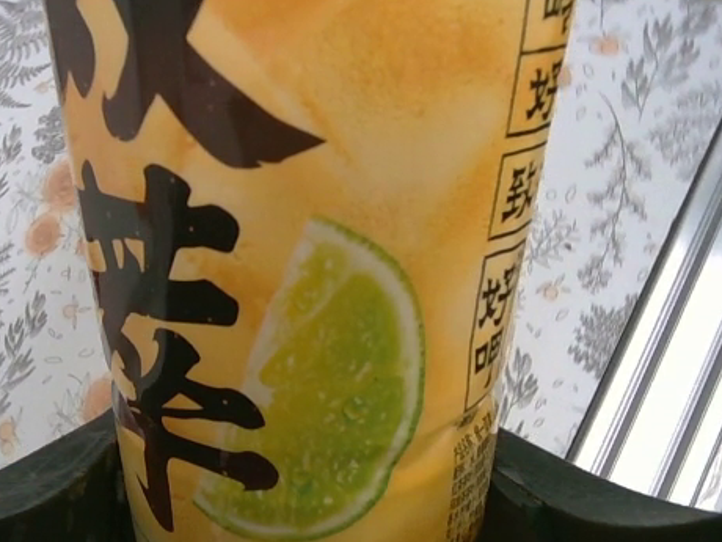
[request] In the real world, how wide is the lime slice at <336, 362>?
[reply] The lime slice at <336, 362>: about 19 millimetres.
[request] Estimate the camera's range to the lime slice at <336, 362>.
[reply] It's about 61 millimetres away.
